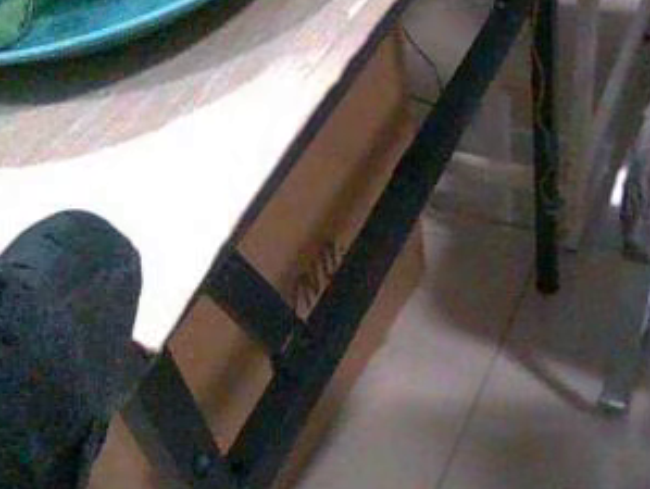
depth of point [361, 383]: 100.6 cm
larger camera distance point [392, 324] or point [205, 88]: Point [392, 324]
measured depth of point [38, 403]: 7.5 cm
point [283, 151] depth: 29.2 cm
camera proximity point [585, 353] vs point [46, 11]: Point [46, 11]
Distance (point [205, 88], point [283, 151]): 5.1 cm
